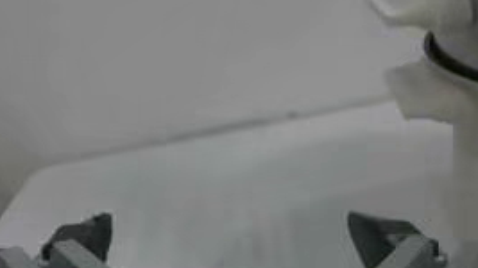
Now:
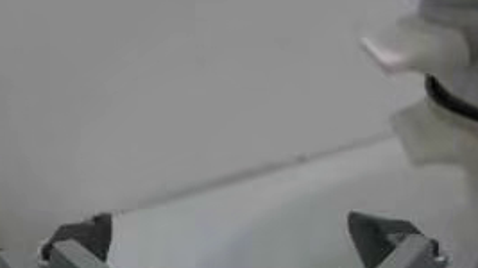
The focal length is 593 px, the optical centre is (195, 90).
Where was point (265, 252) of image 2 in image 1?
[250, 199]
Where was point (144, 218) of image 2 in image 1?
[134, 166]
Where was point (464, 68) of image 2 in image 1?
[465, 27]
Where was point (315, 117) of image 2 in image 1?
[310, 74]
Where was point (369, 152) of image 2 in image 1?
[360, 114]
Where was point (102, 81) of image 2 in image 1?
[103, 21]
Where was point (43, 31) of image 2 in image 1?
out of view
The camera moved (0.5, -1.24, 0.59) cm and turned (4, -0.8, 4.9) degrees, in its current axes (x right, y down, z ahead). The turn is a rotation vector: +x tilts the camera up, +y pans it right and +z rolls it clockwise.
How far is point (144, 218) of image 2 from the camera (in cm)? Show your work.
Match in image 1: (134, 166)
Lens distortion: small
With the camera's turn undone = (134, 166) rotated by (-4, 0.8, -4.9) degrees = (150, 213)
Parallax in x = 150 - 144 = 6 px, too small to triangulate
Estimated depth ~ 68.3 cm
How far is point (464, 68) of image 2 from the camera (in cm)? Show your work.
Match in image 1: (465, 27)
Lens distortion: small
With the camera's turn undone = (465, 27) rotated by (-4, 0.8, -4.9) degrees = (469, 45)
Parallax in y = 45 - 68 = -23 px
Pixels from centre = 45 - 90 = -45 px
Depth = (focal length * move down - pixels from centre * move ahead) / parallax = (593 * (-1.24) - (-45) * 0.59) / (-23) = (-735.32 - (-26.55)) / (-23) = -708.77 / (-23) = 30.8 cm
